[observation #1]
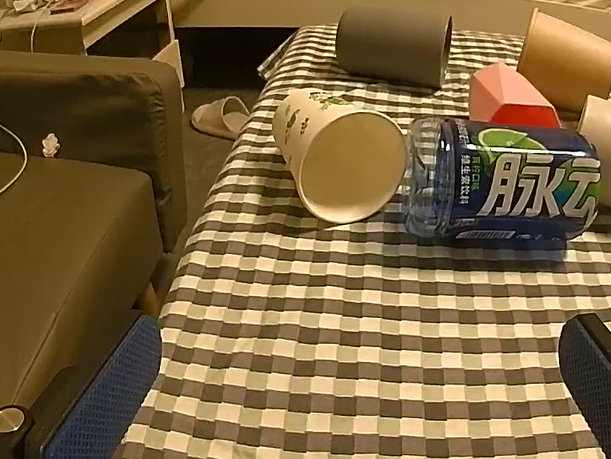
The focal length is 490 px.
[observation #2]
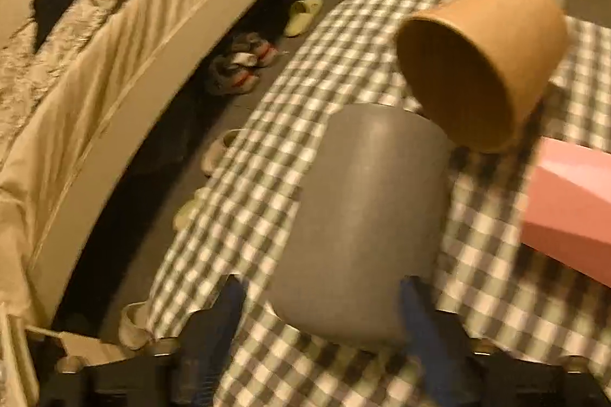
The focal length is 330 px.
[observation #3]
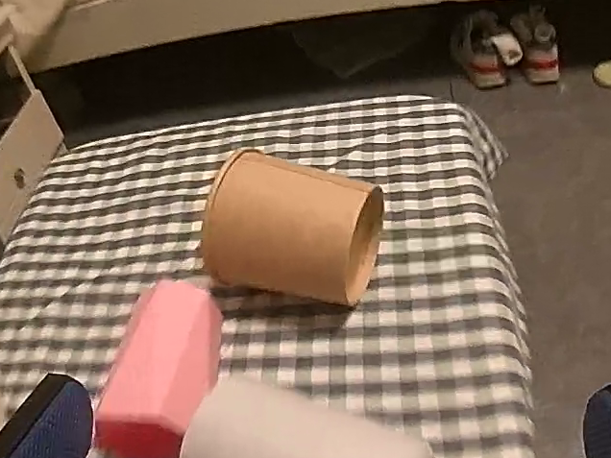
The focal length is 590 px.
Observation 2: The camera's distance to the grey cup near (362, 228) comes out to 4.8 inches.
